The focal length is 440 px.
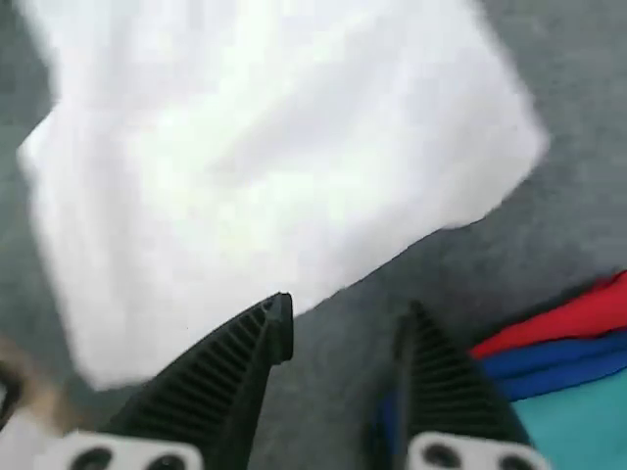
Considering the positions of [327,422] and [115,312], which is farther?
[327,422]

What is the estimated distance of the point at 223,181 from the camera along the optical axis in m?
0.198

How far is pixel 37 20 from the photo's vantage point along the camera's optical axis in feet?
0.549

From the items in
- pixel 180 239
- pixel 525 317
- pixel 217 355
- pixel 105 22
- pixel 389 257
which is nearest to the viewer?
pixel 217 355

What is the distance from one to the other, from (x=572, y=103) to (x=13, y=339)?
289 millimetres

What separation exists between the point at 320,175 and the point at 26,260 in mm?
132

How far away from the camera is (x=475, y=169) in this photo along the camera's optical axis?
0.225 m

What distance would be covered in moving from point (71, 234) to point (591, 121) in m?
0.259

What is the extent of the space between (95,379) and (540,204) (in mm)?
239

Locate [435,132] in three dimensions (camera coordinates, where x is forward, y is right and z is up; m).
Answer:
(0.215, 0.054, 0.050)

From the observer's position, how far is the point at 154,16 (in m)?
0.175

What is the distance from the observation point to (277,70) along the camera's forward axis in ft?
0.627

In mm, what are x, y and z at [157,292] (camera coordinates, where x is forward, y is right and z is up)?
(203, -76, -26)

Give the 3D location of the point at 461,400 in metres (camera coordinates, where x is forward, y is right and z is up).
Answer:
(0.088, 0.027, -0.033)

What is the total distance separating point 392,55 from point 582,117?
110mm

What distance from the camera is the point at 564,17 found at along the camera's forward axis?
0.214m

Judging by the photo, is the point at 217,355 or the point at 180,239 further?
the point at 180,239

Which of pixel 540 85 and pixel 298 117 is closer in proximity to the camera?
pixel 298 117

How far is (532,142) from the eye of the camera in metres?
0.228

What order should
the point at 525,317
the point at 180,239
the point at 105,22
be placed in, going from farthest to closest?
1. the point at 525,317
2. the point at 180,239
3. the point at 105,22

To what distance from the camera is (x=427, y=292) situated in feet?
0.779

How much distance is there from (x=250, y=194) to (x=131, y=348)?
9.0 cm

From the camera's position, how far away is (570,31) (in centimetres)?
21.7
